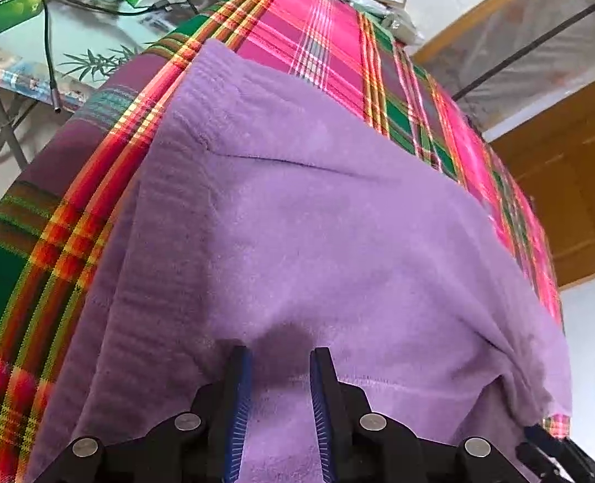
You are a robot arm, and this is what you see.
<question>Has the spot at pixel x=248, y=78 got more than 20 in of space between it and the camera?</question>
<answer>no</answer>
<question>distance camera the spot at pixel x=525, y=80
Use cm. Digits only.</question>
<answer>137.9</answer>
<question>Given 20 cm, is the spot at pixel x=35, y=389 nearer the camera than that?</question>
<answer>yes</answer>
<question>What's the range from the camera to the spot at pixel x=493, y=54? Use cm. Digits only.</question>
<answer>132.2</answer>
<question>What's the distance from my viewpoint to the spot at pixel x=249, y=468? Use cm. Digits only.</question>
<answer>10.6</answer>
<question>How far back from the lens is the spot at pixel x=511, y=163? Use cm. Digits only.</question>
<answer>154.7</answer>
